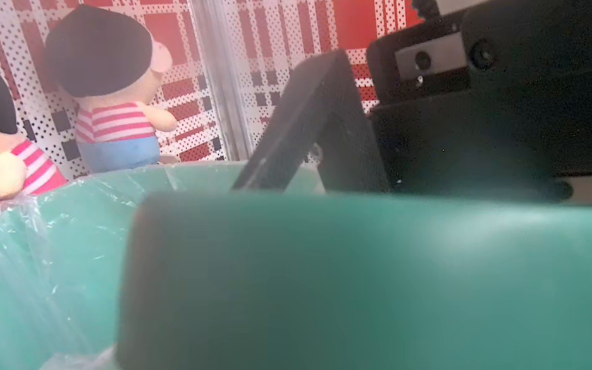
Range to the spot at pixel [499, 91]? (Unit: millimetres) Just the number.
109
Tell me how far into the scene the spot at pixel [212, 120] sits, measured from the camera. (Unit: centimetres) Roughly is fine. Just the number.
83
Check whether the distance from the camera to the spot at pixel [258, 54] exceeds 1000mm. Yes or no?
no
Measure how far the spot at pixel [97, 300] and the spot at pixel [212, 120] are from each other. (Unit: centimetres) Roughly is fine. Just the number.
51
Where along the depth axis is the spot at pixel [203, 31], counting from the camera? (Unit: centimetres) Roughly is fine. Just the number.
79
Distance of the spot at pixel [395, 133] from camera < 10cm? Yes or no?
no
